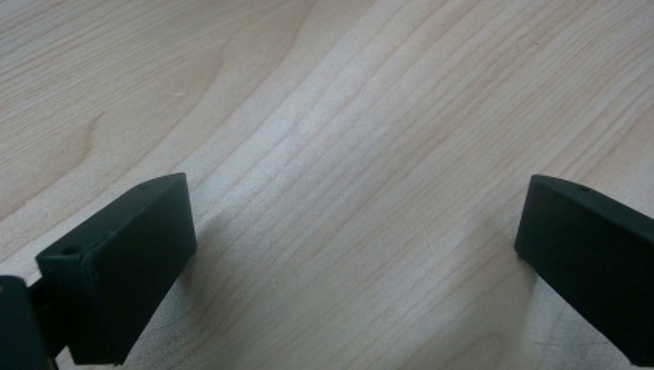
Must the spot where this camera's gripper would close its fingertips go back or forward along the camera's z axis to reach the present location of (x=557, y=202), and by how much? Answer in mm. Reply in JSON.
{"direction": "back", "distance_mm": 37}

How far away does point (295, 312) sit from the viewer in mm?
94

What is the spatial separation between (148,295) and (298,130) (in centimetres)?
7.0

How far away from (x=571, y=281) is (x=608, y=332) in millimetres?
11

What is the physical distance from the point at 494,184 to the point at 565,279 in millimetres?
42

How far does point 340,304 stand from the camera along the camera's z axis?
3.74 inches

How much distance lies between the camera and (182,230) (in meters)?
0.083

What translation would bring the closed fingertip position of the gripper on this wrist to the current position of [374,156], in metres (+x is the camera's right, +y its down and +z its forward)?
(0.006, -0.012, 0.003)

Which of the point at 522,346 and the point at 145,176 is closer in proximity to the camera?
the point at 522,346

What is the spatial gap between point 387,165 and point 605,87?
93 mm

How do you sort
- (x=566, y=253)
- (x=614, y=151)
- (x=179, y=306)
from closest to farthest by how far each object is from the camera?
1. (x=566, y=253)
2. (x=179, y=306)
3. (x=614, y=151)

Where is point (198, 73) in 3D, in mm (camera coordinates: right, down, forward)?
(-50, -44, 130)

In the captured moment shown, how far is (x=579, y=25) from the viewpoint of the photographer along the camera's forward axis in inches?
5.55

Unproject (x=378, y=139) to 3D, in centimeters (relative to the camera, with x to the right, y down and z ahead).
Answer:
(1.8, -1.6, 11.8)

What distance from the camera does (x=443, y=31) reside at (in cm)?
13.9

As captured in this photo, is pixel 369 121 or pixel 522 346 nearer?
pixel 522 346

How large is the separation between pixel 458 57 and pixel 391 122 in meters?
0.043

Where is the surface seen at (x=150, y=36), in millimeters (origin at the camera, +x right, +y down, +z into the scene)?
(-74, -62, 138)

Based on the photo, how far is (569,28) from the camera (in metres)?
0.140

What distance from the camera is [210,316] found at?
0.094 meters

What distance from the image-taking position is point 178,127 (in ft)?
0.394

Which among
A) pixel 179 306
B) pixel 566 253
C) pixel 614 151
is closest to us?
pixel 566 253

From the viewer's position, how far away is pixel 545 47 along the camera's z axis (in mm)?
136

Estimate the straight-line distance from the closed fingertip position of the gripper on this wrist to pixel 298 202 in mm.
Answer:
20

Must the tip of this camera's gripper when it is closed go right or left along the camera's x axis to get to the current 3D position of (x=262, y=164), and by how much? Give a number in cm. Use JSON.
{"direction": "left", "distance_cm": 3.2}

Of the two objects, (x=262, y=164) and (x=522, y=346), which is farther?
(x=262, y=164)

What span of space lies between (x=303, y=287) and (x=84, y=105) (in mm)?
107
